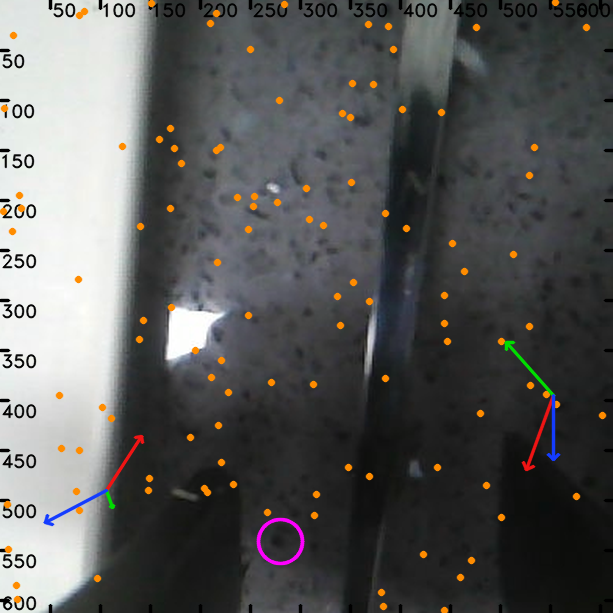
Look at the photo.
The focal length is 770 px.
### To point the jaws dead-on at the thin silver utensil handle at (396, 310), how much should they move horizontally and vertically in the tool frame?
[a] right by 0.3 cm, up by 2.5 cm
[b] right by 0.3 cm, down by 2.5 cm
a

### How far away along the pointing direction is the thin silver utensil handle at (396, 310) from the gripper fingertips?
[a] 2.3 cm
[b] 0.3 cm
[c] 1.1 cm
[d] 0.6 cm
a

